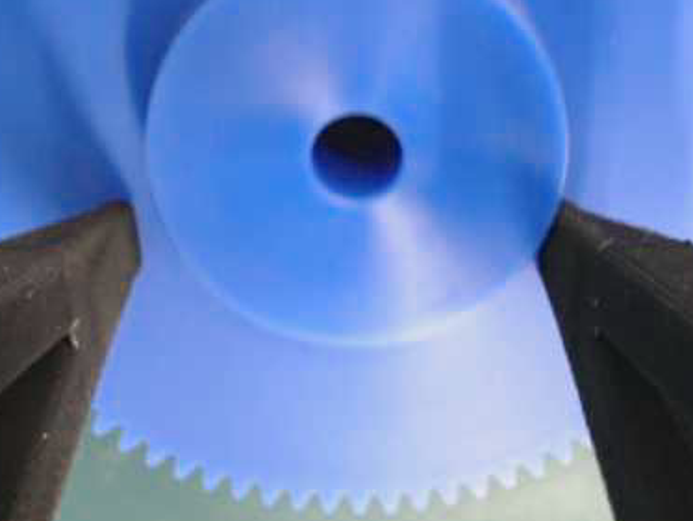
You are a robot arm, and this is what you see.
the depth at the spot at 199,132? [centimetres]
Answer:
That's 15.1 cm.
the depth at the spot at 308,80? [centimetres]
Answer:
That's 14.7 cm.
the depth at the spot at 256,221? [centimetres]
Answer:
That's 15.5 cm.
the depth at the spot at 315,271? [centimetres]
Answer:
That's 15.8 cm.
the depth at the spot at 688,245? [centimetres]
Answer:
That's 14.1 cm.
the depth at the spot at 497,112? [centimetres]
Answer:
That's 14.9 cm.
